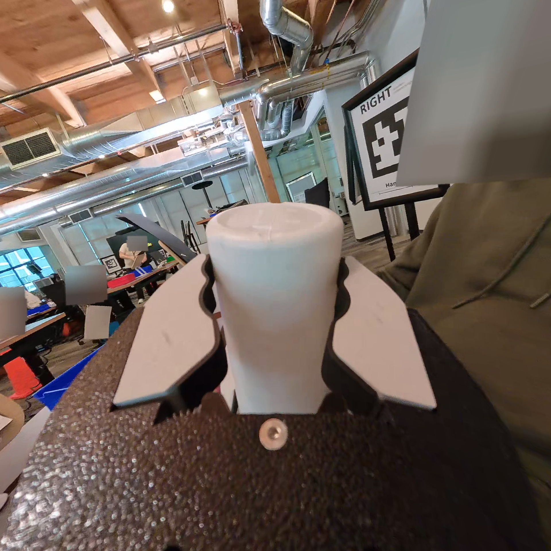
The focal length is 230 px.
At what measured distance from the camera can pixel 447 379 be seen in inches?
2.50

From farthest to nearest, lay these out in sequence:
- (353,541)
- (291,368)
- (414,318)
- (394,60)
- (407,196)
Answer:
1. (394,60)
2. (407,196)
3. (291,368)
4. (414,318)
5. (353,541)

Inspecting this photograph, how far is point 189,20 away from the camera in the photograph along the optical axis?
2821 millimetres

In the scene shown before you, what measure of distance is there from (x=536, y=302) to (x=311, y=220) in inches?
11.58

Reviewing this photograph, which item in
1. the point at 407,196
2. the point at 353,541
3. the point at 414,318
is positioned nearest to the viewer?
the point at 353,541

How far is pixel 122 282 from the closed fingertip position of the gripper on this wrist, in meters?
3.692

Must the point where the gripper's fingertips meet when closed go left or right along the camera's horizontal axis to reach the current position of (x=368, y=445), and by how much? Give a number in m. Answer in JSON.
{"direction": "right", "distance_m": 0.019}

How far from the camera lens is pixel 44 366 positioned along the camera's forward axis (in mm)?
1946

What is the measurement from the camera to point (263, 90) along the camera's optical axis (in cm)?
306.5

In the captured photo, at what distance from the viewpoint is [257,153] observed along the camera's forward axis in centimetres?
390.5

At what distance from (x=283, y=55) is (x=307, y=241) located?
4.284m

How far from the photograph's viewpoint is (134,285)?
10.971ft

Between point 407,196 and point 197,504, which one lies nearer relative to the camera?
point 197,504

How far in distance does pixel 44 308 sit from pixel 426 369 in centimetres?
598.4

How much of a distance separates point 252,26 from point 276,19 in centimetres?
141.9

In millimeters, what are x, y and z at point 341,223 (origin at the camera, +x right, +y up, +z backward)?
(31, 24, -108)

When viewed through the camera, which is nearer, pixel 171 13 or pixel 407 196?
pixel 407 196

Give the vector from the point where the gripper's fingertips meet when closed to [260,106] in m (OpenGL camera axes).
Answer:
(-0.215, 2.405, -3.163)

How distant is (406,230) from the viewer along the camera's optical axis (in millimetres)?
3700

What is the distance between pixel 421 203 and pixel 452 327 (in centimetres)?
357.2

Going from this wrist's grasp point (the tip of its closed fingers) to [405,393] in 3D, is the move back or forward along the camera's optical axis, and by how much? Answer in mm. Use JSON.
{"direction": "back", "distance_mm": 82}

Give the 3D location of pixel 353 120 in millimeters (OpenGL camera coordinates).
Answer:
(223, 447, -665)

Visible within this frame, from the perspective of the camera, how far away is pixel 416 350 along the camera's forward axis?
72 millimetres

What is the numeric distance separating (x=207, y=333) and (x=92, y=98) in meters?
5.141

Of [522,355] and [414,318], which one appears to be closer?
[414,318]

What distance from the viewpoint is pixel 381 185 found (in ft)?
2.223

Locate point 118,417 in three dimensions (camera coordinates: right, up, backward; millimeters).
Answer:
(-38, -34, -55)
